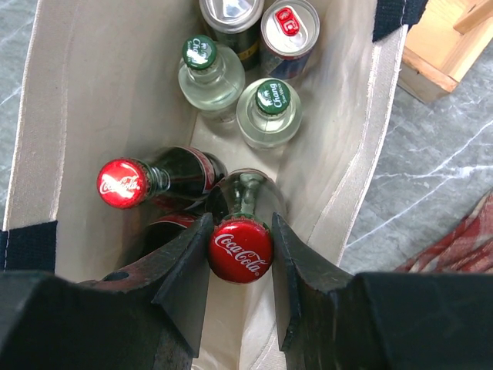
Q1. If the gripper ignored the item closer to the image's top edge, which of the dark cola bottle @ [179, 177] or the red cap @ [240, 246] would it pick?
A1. the red cap

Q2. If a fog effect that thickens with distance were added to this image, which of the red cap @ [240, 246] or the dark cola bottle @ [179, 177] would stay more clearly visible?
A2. the red cap

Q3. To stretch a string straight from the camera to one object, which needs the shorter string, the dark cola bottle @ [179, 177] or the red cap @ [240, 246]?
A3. the red cap

